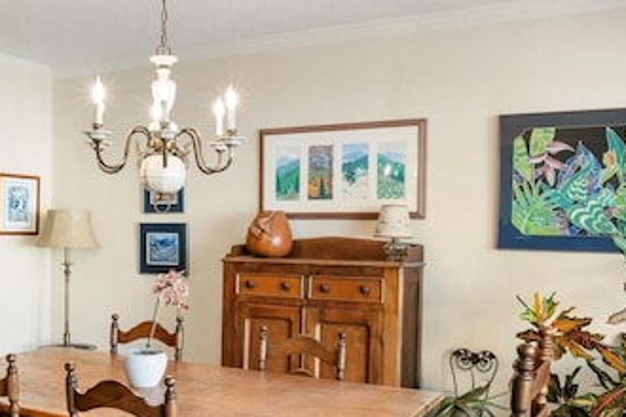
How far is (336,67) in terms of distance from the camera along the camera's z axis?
4129 mm

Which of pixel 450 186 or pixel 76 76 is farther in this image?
pixel 76 76

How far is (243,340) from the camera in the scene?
149 inches

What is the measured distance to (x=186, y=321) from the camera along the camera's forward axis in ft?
14.7

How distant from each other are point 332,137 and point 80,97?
193 cm

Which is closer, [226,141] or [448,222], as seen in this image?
[226,141]

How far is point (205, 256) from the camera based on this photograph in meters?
4.46

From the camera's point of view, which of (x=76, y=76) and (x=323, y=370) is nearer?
(x=323, y=370)

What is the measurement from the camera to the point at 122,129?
4765 millimetres

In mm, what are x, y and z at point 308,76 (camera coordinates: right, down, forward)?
(-35, -753, 4200)

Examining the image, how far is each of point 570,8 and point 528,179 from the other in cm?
83

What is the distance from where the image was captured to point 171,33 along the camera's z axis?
4.11 meters

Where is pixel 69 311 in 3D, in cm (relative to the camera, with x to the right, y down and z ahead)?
(-173, 73, 492)

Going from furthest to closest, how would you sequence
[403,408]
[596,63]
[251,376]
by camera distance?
[596,63] → [251,376] → [403,408]

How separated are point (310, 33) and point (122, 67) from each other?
139cm

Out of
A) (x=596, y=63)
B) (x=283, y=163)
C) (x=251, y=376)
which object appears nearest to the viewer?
(x=251, y=376)

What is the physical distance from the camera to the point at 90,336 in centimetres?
486

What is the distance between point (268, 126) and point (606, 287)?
2020mm

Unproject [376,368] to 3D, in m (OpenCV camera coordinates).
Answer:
(0.30, 0.78, 3.47)

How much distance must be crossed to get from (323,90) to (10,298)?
2.52 m

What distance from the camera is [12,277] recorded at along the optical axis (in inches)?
186

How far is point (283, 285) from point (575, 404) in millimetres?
1472

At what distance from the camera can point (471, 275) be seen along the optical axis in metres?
3.75
